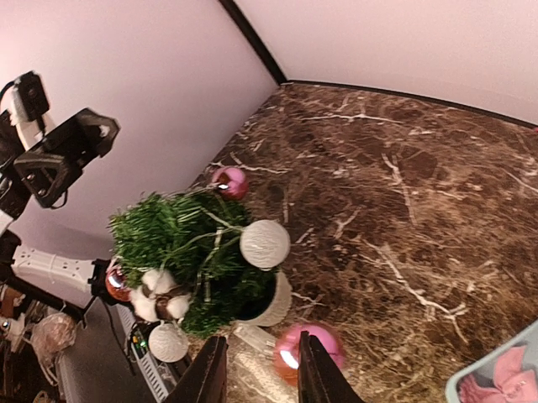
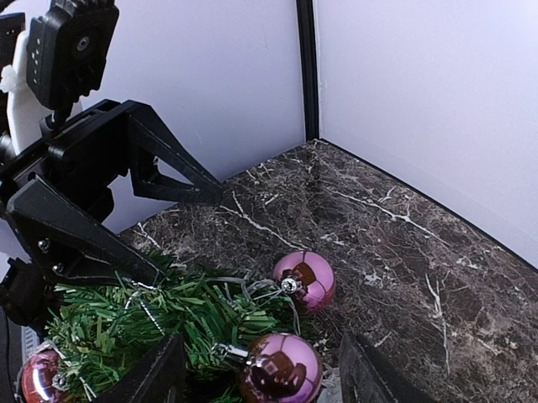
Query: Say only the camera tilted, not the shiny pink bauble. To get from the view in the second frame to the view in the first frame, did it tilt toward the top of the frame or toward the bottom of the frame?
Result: Toward the bottom of the frame.
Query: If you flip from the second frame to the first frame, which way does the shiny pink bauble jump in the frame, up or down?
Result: Up.
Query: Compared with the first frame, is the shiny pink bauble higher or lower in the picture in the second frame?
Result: Lower.
